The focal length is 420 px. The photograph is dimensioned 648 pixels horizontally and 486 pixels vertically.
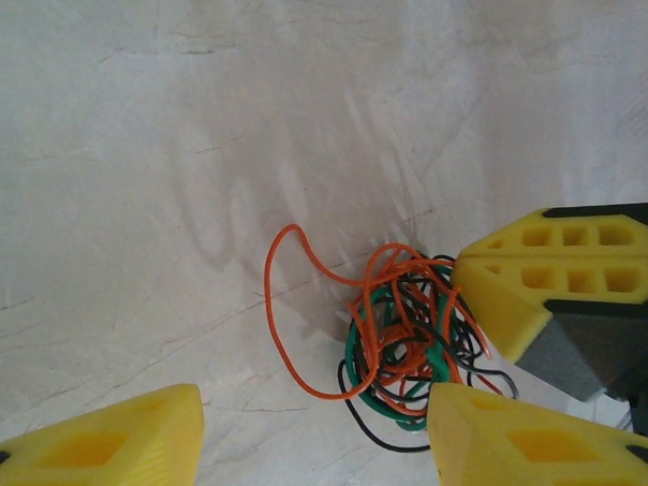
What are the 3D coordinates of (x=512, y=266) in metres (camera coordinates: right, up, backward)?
(0.066, -0.008, -0.149)

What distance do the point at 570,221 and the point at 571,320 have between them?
1.69 inches

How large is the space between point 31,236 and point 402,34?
15.2 cm

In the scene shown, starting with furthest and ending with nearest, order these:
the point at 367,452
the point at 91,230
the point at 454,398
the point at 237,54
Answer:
1. the point at 367,452
2. the point at 237,54
3. the point at 91,230
4. the point at 454,398

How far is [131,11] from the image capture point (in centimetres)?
10.5

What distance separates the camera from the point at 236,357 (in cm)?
13.9

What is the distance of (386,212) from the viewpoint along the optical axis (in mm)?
180

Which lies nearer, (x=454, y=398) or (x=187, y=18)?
(x=454, y=398)

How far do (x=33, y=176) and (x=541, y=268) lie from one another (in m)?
0.153

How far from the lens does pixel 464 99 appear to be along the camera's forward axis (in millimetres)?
208

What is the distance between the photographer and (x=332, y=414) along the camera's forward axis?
0.174 metres

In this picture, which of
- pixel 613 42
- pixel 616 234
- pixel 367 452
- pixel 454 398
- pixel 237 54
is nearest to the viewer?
pixel 454 398

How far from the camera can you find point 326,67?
14.9 cm

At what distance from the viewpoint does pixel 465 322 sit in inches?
6.69

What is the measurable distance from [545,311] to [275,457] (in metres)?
0.108

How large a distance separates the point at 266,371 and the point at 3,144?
10.2cm

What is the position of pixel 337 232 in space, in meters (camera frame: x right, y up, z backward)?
(0.005, 0.004, -0.163)

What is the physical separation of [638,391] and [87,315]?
0.181 meters

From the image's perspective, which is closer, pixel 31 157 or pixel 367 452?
pixel 31 157

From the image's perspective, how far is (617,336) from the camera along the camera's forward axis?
0.128 metres

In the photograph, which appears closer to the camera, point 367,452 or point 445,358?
point 445,358

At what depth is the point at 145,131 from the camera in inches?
4.37

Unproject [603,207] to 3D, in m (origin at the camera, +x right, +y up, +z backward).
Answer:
(0.102, 0.013, -0.155)
